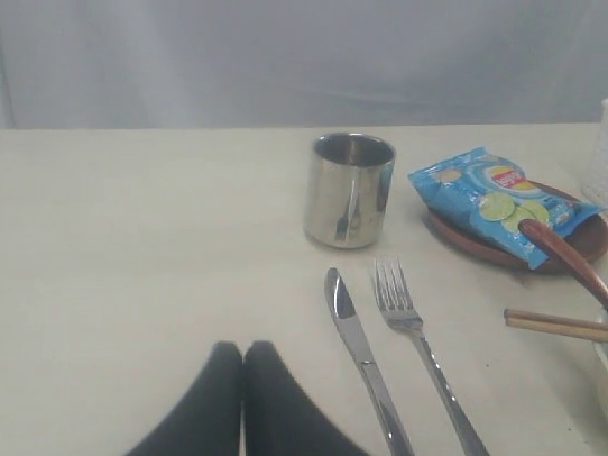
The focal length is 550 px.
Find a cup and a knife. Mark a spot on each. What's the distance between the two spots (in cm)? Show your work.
Cup: pixel (334, 193), depth ≈ 43.1 cm
Knife: pixel (340, 302), depth ≈ 40.5 cm
Offset across the image ≈ 8.2 cm
Depth offset = 43.1 - 40.5 = 2.6 cm
Distance = sqrt(offset across the image^2 + depth offset^2) = sqrt(8.2^2 + 2.6^2) = 8.6 cm
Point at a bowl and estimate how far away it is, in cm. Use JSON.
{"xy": [601, 347], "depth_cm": 30.1}
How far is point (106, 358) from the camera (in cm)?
35.5
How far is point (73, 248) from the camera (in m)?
0.456
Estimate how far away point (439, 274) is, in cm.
44.3
